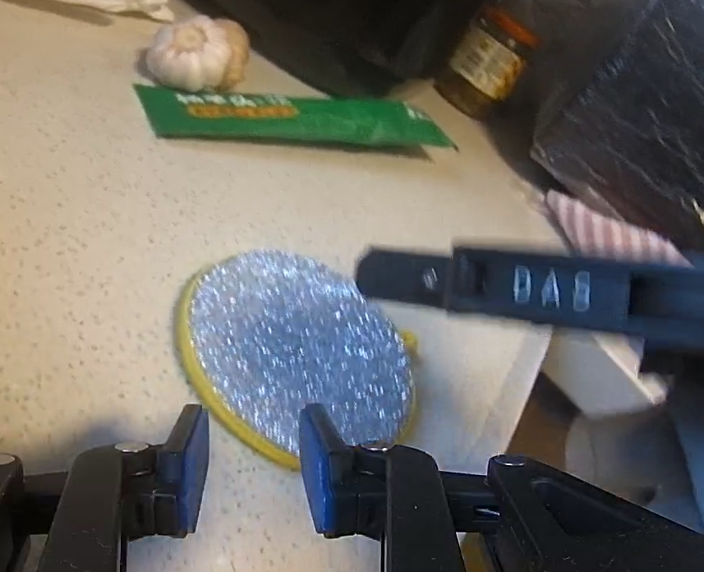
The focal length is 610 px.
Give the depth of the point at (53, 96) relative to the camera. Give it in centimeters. 30.8
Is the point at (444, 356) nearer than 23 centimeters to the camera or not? no
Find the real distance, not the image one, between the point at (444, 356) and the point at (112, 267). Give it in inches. 7.4
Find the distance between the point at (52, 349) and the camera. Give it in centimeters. 21.1
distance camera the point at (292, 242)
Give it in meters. 0.336
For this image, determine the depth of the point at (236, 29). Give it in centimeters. 40.8
